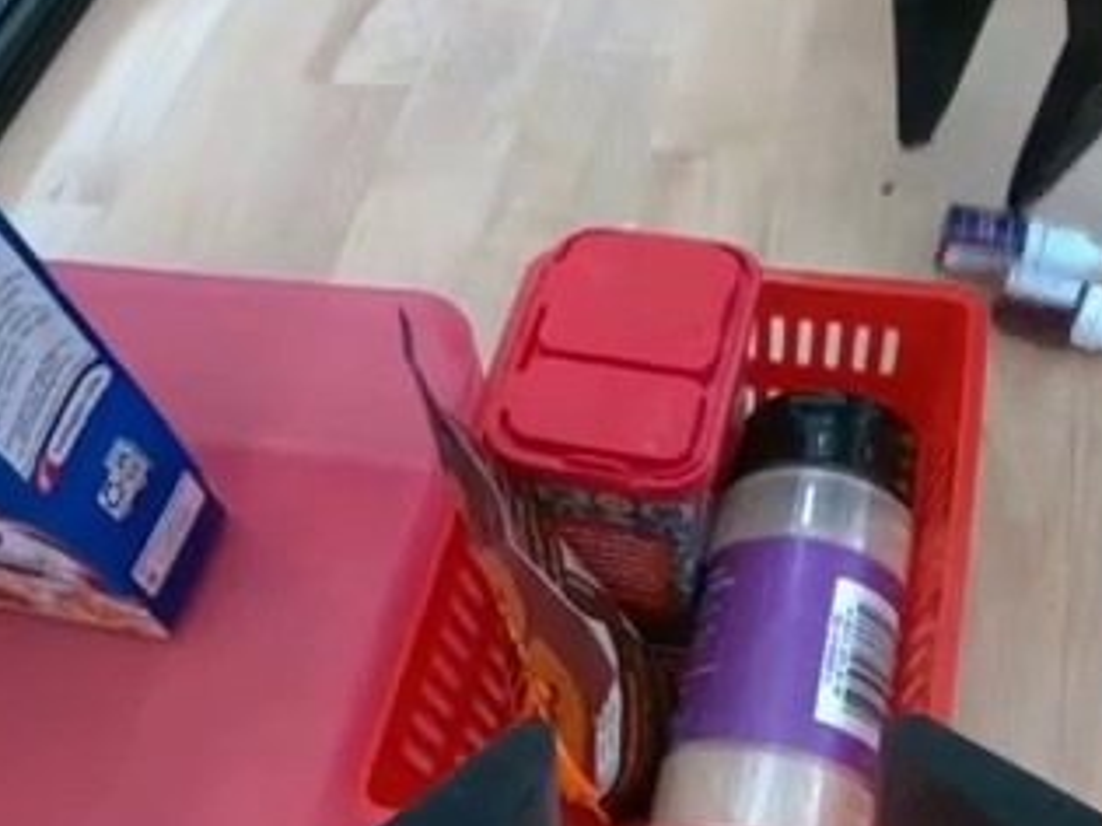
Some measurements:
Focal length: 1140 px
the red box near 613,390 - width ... 5 centimeters
